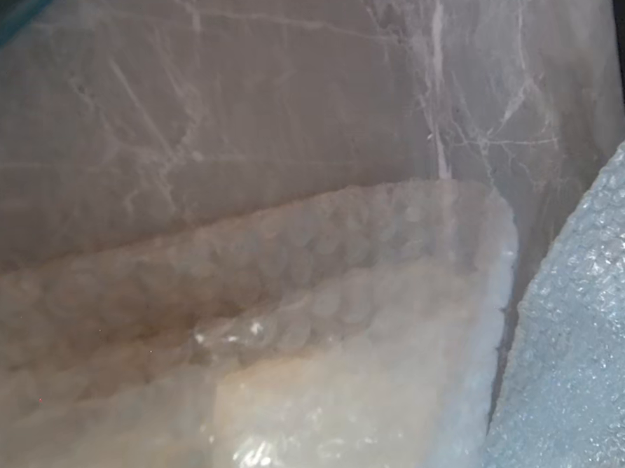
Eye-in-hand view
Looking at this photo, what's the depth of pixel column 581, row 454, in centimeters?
27.5 cm
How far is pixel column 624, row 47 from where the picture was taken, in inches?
7.5 in
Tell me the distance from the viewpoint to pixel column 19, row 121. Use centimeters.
9.3 cm
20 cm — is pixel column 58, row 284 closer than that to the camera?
yes
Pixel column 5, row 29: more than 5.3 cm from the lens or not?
yes
